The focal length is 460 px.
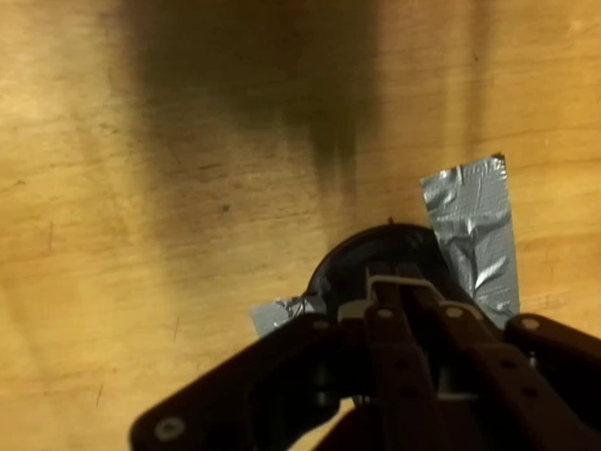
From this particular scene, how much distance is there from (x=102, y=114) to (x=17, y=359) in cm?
15.8

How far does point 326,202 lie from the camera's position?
25.1 centimetres

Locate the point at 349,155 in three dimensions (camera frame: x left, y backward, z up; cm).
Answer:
(-2.6, -24.1, 3.7)

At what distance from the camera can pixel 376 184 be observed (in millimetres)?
250

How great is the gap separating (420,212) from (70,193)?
185 millimetres

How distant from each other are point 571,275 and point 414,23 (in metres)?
0.191

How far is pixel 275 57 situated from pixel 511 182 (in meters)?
0.148

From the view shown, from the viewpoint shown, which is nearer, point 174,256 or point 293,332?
point 293,332

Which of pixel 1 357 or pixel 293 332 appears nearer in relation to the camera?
pixel 293 332

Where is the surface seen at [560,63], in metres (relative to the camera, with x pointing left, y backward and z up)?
(-0.133, -0.233, 0.083)

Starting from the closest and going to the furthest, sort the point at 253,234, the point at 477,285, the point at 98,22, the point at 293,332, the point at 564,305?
the point at 293,332 < the point at 98,22 < the point at 253,234 < the point at 477,285 < the point at 564,305

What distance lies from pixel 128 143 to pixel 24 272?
0.093m

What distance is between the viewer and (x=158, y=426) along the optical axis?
0.086 meters

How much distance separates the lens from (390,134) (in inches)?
9.39

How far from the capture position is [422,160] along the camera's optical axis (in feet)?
0.809

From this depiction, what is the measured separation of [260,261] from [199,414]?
0.174 meters

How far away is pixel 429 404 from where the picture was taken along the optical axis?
0.084 metres

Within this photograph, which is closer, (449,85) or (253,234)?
(449,85)

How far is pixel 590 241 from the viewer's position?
11.12 inches

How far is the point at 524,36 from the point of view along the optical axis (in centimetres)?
22.5

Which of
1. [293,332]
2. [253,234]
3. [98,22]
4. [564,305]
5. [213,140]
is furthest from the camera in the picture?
[564,305]

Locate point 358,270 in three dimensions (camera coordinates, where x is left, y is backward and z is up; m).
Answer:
(-0.032, -0.255, -0.025)

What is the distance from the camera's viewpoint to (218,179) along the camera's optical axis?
0.238 m
